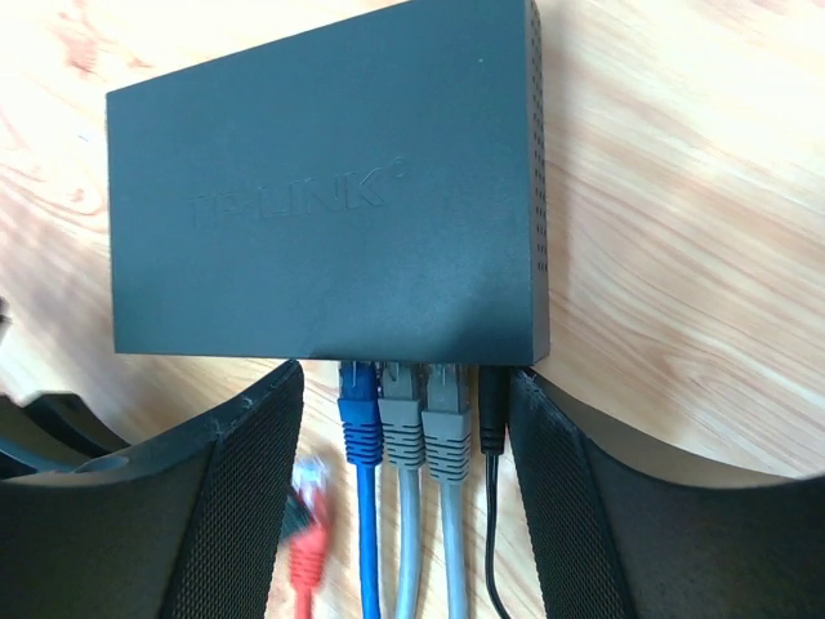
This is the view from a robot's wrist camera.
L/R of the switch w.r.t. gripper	left
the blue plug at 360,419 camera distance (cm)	15.5
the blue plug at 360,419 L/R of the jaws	left
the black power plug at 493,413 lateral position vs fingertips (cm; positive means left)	-2.5
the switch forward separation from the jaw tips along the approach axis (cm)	3.7
